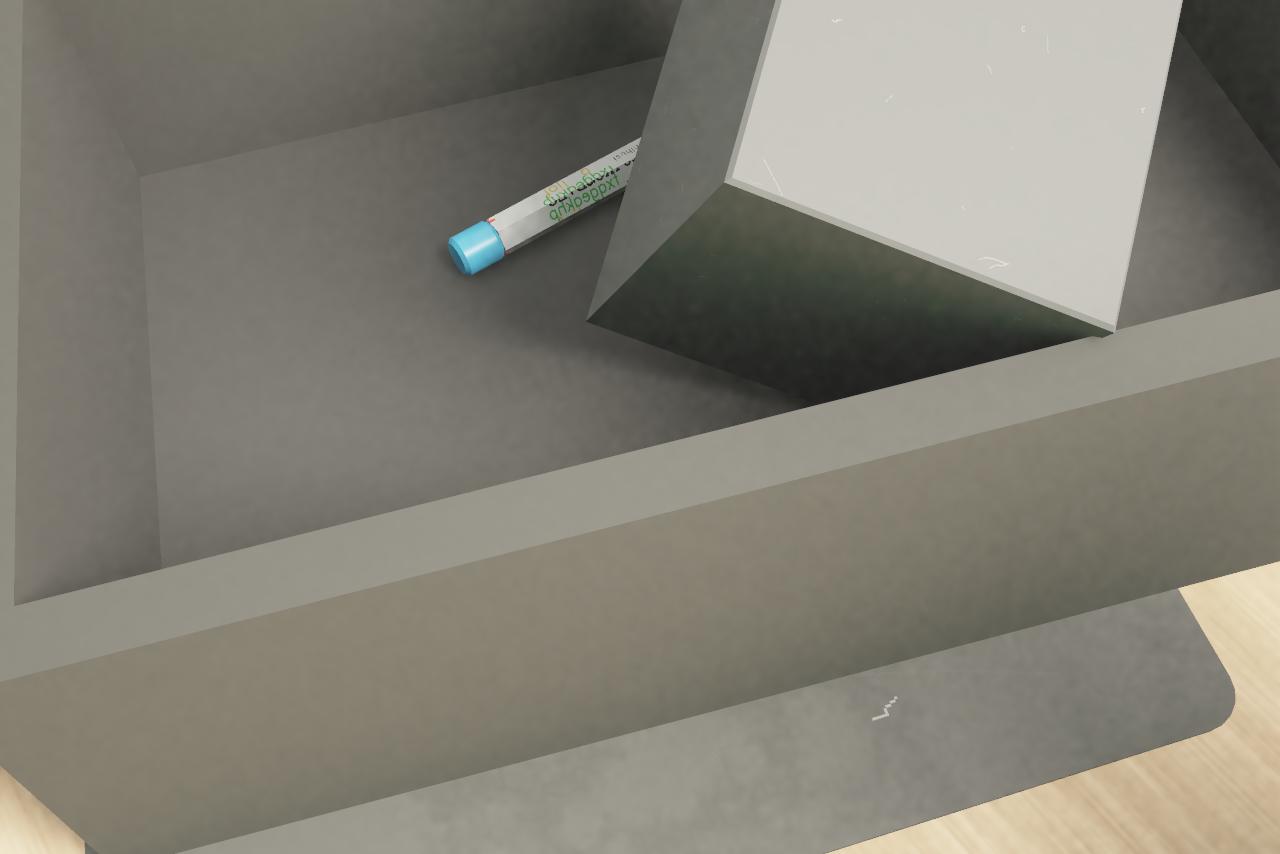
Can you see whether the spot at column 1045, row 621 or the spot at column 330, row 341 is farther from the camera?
The spot at column 330, row 341
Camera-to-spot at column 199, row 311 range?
Approximately 357 mm
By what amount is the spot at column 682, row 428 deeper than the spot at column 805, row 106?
Approximately 98 mm
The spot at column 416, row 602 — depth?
Approximately 229 mm
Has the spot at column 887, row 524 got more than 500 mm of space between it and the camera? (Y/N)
N
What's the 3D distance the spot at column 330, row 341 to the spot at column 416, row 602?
Approximately 133 mm
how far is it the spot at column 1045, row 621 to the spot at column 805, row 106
Approximately 123 mm
